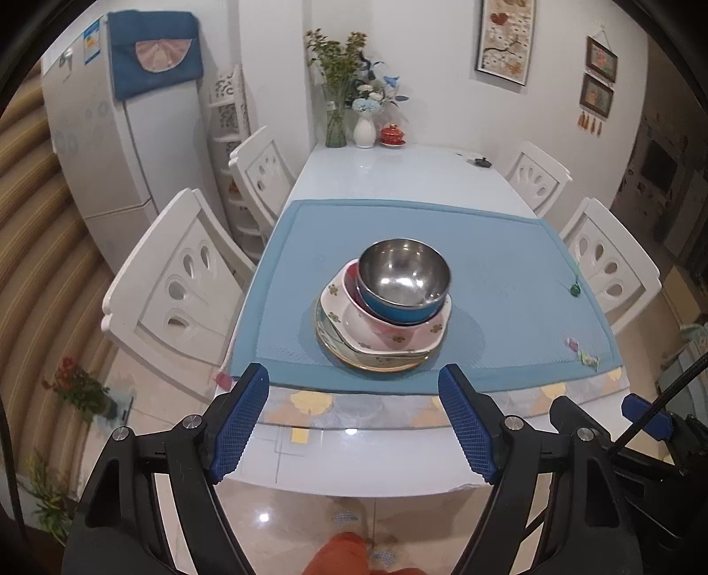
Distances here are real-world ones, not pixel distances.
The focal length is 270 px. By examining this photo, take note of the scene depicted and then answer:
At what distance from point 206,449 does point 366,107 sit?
3.653ft

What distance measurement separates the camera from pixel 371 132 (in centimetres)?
96.2

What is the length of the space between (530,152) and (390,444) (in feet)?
3.803

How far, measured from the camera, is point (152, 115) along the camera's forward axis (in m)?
0.627

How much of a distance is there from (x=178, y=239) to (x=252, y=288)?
169 millimetres

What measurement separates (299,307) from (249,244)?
3.635 ft

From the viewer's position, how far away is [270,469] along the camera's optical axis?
0.911ft

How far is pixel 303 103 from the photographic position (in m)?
0.809

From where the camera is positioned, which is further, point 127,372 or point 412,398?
point 127,372

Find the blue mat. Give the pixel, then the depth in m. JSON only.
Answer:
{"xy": [500, 266], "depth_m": 0.513}

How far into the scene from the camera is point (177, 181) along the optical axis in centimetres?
89.3

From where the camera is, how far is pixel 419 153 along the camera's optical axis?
0.990 m

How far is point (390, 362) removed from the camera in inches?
13.14

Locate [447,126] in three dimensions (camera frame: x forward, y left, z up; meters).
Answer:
(0.998, -0.435, 0.759)

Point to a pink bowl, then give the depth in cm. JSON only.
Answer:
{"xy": [352, 274], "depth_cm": 34.3}

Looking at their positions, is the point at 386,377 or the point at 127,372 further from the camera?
the point at 127,372

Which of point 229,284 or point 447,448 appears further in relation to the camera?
point 229,284

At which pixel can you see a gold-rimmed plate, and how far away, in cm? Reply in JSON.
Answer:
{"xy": [377, 363], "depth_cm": 33.4}

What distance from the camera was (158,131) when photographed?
2.266ft

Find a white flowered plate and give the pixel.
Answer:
(377, 332)

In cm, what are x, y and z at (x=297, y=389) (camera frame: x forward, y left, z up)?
(34.6, 7.3, -12.9)

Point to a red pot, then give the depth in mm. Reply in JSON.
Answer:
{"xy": [391, 133], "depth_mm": 974}
